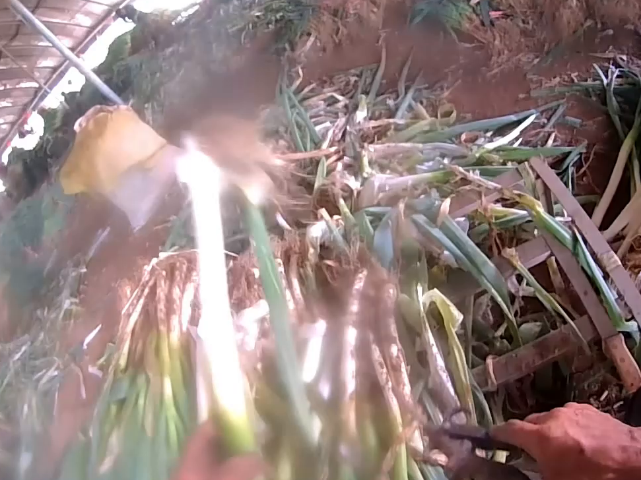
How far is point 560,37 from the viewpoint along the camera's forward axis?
1173 millimetres

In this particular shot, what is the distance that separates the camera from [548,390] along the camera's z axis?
0.691 meters

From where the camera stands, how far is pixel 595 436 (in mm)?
236

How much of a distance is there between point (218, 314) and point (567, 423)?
0.323m

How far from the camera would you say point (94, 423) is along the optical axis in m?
0.582

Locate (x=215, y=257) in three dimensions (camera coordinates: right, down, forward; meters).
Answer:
(-0.103, 0.015, 0.389)

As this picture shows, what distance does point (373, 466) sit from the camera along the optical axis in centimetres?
47.0

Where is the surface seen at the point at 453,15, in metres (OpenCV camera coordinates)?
(0.539, -0.981, 1.479)

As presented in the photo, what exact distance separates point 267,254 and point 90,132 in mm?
1478

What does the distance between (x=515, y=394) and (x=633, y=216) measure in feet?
1.591

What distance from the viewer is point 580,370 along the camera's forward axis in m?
0.668

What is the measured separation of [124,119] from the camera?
173.2 centimetres

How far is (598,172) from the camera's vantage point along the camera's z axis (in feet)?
2.893

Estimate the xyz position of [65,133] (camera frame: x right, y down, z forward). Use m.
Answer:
(-4.301, -1.998, 5.787)

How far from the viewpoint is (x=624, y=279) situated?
504 mm
